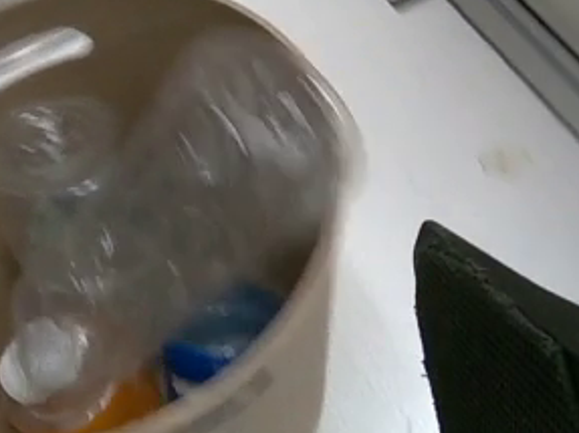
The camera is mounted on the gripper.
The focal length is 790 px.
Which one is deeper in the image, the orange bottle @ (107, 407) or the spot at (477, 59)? the spot at (477, 59)
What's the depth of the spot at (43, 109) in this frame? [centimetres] 31.8 centimetres
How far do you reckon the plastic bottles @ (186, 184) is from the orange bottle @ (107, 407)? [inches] 3.9 inches
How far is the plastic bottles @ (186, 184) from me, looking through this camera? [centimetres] 34.2 centimetres
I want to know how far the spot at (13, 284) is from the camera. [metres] 0.353 metres
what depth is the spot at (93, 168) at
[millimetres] 333 millimetres
